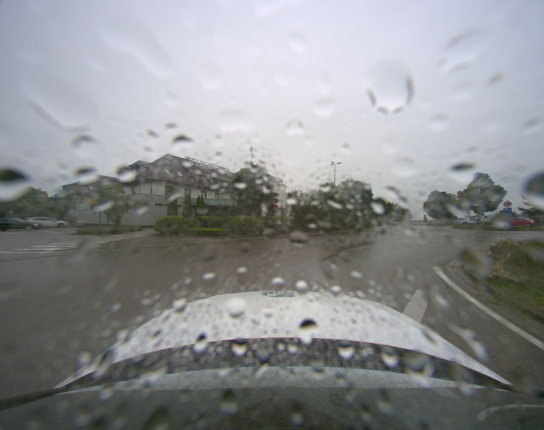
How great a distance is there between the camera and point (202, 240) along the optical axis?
12.9 meters

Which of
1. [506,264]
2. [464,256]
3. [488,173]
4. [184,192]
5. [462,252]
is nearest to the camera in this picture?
[506,264]

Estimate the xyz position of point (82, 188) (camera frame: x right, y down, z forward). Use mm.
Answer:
(-43982, -5722, 46350)

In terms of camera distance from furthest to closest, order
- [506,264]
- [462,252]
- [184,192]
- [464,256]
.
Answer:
[184,192]
[462,252]
[464,256]
[506,264]

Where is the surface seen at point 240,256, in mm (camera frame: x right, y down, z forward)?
(-1263, 1516, 7322)

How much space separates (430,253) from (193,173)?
3398 centimetres

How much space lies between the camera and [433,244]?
10221 mm

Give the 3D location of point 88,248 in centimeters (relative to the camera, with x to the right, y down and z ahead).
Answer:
(-917, 166, 998)

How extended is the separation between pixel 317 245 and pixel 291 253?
2.72 m

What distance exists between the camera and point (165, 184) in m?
29.8

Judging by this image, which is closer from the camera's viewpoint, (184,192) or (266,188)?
(266,188)

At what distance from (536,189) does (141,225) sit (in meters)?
90.7

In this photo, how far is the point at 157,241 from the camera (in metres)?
15.7

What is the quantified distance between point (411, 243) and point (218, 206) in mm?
24372

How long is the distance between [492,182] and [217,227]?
30.2m

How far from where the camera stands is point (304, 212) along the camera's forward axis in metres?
20.7

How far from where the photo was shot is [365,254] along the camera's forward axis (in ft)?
25.3

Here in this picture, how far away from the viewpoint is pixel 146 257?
7.49 meters

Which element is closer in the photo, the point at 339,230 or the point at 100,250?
the point at 100,250

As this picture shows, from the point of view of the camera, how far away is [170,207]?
22397 millimetres

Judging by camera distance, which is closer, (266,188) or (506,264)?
(506,264)

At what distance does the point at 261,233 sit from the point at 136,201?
613 inches

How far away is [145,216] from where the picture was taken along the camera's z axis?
22.8 metres
